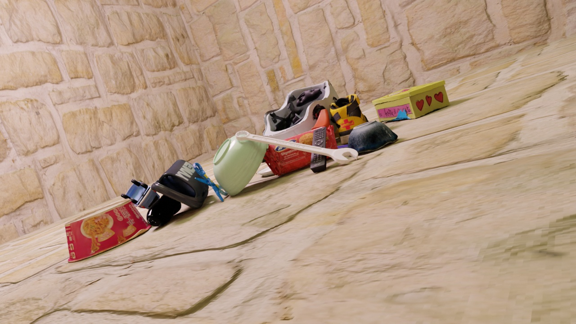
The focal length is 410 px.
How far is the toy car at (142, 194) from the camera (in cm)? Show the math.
Opposite edges: (131, 181), (159, 198)
Physical size parallel to the image plane ≈ 8.0 cm
Apparent size = √((159 - 131)² + (198 - 181)²) = 33 px
Distance = focal length × physical size / apparent size = 410 × 8.0 / 33 = 99.4 cm
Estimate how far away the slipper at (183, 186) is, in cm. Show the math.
Opposite edges: (160, 176), (206, 197)
Physical size parallel to the image plane ≈ 11.9 cm
Apparent size = √((206 - 160)² + (197 - 176)²) = 51 px
Distance = focal length × physical size / apparent size = 410 × 11.9 / 51 = 95.7 cm
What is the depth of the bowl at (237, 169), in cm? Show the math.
Opposite edges: (260, 142), (230, 195)
Physical size parallel to the image plane ≈ 13.7 cm
Apparent size = √((260 - 230)² + (195 - 142)²) = 61 px
Distance = focal length × physical size / apparent size = 410 × 13.7 / 61 = 92.1 cm
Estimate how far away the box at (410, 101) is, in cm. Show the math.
Opposite edges: (377, 113), (446, 93)
Physical size parallel to the image plane ≈ 21.3 cm
Apparent size = √((446 - 377)² + (113 - 93)²) = 72 px
Distance = focal length × physical size / apparent size = 410 × 21.3 / 72 = 121.3 cm
